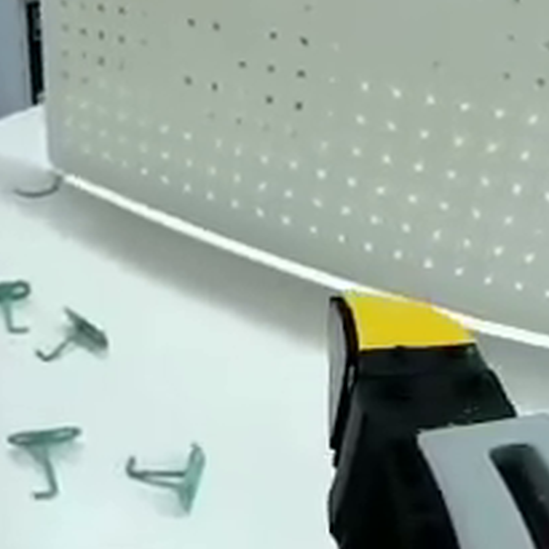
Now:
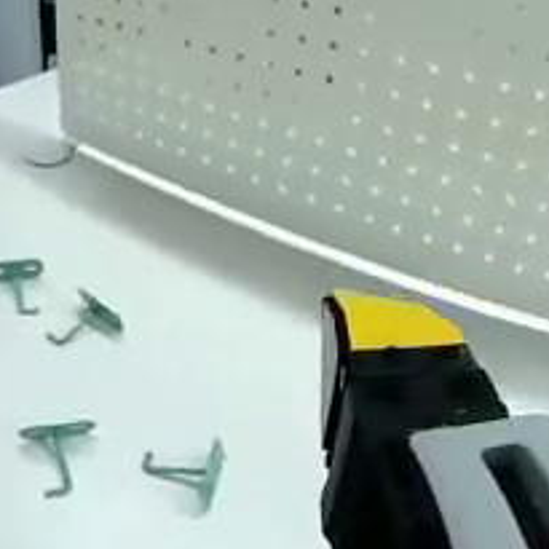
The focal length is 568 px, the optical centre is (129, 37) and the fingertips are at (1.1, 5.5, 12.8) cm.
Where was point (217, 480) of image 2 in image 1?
[197, 483]
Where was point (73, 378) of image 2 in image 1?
[60, 391]
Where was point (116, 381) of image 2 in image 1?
[101, 394]
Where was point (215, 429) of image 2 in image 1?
[194, 435]
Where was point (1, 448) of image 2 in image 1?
out of view
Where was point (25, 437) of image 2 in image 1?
[13, 443]
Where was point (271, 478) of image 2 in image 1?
[252, 483]
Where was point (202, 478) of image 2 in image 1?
[182, 480]
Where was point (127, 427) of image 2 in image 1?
[110, 434]
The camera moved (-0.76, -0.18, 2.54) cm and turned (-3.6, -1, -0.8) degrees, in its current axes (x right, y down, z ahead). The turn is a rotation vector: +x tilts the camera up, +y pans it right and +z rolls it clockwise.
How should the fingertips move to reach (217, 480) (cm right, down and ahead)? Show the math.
Match in image 1: (197, 483)
Lens distortion: noticeable, but triangulation still works here
Without the rotation = (197, 483) rotated by (3.6, 1, 0.8) degrees = (198, 430)
Parallax in y = 430 - 480 = -50 px
Pixels from centre = 430 - 37 = 393 px
Depth = (focal length × move down - pixels from centre × move ahead) / parallax = (568 × (-0.18) - 393 × 2.54) / (-50) = (-102.24 - 998.22) / (-50) = -1100.46 / (-50) = 22.0 cm
Right of the camera ≈ 4.5 cm
Down from the camera ≈ 22.5 cm
Offset = (right, down, depth) - fingertips = (4.5, 22.5, 22.0) - (1.1, 5.5, 12.8) = (3.4, 17.0, 9.2) cm
Between the fingers? no
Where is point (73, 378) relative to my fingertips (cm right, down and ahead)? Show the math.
Match in image 1: (60, 391)
Lens distortion: too large to triangulate
Depth ≈ 30.8 cm
Right of the camera ≈ -3.5 cm
Down from the camera ≈ 21.4 cm
Offset = (right, down, depth) - fingertips = (-3.5, 21.4, 30.8) - (1.1, 5.5, 12.8) = (-4.6, 15.9, 18.0) cm
Between the fingers? no
